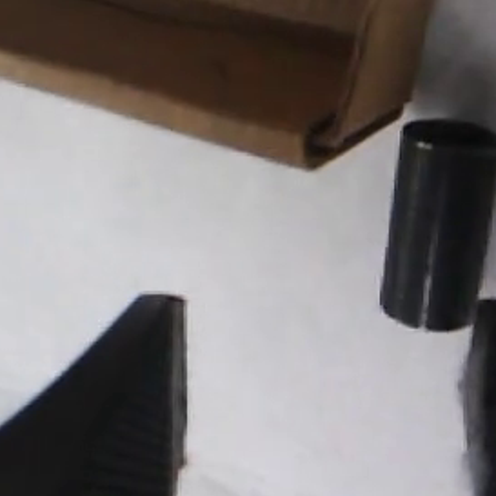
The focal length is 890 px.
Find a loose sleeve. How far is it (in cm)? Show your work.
Position in the image: (438, 224)
Endpoints: (425, 330), (454, 119)
Size in pixels = sqrt((454 - 425)^2 + (330 - 119)^2) = 213 px
Physical size ≈ 3.9 cm
Distance = focal length * physical size / size in pixels = 890 * 3.9 / 213 = 16.3 cm
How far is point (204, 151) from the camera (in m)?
0.20
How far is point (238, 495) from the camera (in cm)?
21.0
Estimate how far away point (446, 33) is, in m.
0.17
